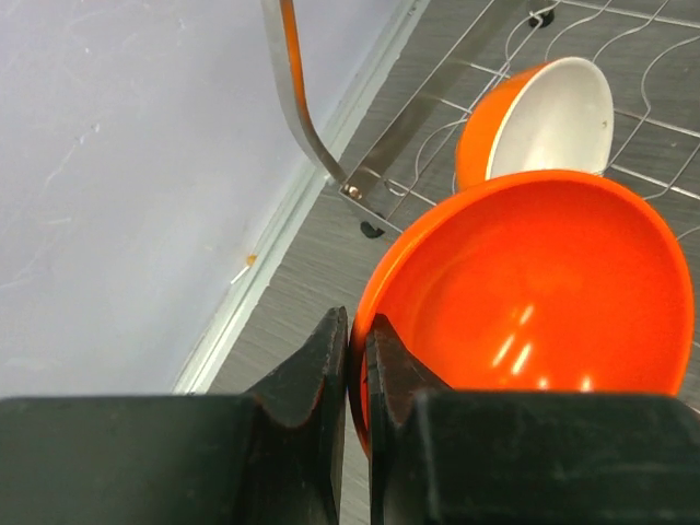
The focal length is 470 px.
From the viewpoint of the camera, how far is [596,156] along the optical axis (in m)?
0.305

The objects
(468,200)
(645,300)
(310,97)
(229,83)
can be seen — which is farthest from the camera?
(310,97)

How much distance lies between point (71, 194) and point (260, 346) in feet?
0.641

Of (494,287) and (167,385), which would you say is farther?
(167,385)

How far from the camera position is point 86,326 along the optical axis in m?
0.412

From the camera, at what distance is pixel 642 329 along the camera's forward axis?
15.6cm

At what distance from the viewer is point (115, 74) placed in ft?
1.220

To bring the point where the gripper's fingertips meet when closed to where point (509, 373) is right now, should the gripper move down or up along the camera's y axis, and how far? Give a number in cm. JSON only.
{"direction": "down", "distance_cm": 2.3}

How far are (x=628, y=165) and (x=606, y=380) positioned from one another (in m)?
0.249

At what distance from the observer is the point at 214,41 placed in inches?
16.92

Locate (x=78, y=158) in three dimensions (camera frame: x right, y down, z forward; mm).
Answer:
(-210, -81, 368)

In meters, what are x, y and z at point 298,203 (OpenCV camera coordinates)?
(-0.053, -0.060, 0.491)

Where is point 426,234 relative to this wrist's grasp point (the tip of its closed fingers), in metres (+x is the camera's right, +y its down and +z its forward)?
(0.019, -0.026, -0.025)

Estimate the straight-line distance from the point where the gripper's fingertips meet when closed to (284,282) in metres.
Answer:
0.302

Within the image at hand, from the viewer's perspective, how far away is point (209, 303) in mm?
514

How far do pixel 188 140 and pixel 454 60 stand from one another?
0.809 ft

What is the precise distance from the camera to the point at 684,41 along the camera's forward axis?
0.372 metres

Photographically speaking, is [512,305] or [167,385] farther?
[167,385]

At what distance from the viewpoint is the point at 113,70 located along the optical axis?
37.0 centimetres

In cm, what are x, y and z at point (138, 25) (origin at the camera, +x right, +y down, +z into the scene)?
(-16.7, -18.7, 37.5)

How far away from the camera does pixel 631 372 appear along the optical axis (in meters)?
0.160

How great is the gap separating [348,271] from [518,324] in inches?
9.99

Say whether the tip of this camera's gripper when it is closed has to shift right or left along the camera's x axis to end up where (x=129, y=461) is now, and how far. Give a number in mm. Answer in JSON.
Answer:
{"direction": "left", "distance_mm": 16}

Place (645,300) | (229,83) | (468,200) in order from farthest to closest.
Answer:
(229,83), (645,300), (468,200)

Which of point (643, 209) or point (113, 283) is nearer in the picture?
point (643, 209)

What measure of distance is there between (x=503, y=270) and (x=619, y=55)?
0.340 m

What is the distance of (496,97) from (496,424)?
0.256 meters
